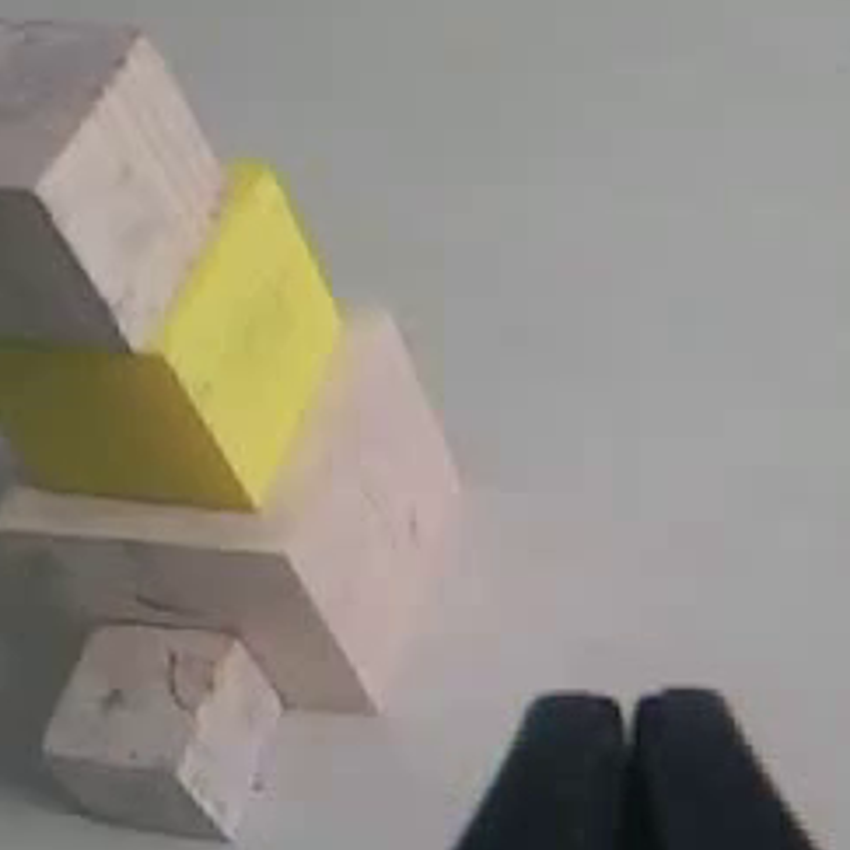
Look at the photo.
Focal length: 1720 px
Query: In the real world, how wide is the small cube near (166, 715)?
(1) 2 inches
(2) 1 inch
Result: 1
Query: How far away from the viewer does the yellow cube near (187, 418) sit?
(1) 7 inches
(2) 15 inches
Result: 2
